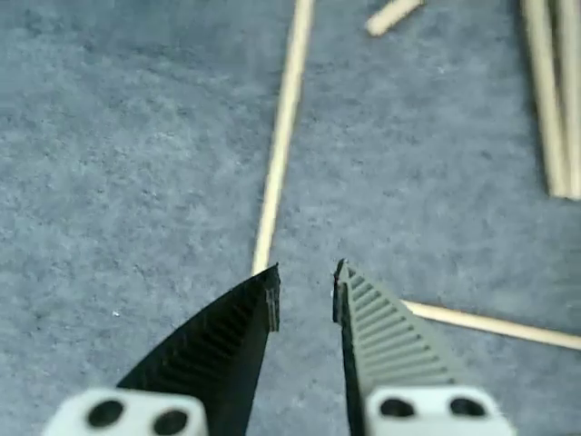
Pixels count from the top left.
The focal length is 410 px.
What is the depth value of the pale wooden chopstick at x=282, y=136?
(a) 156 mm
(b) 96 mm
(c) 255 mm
(a) 156 mm
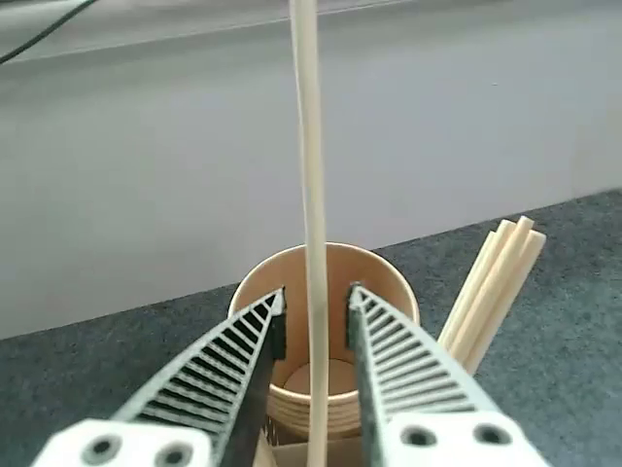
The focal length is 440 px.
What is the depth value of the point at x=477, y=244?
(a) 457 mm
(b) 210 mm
(a) 457 mm
